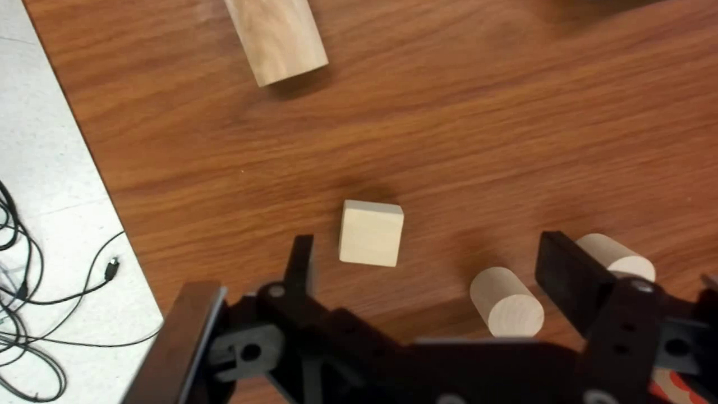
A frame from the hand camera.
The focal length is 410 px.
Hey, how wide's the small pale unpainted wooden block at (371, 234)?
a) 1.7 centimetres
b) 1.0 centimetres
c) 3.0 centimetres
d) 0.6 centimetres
c) 3.0 centimetres

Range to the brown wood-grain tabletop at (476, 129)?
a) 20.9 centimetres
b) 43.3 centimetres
a) 20.9 centimetres

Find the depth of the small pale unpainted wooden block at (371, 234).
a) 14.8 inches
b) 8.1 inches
b) 8.1 inches

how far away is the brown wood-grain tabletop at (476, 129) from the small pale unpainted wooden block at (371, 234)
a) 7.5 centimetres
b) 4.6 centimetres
a) 7.5 centimetres

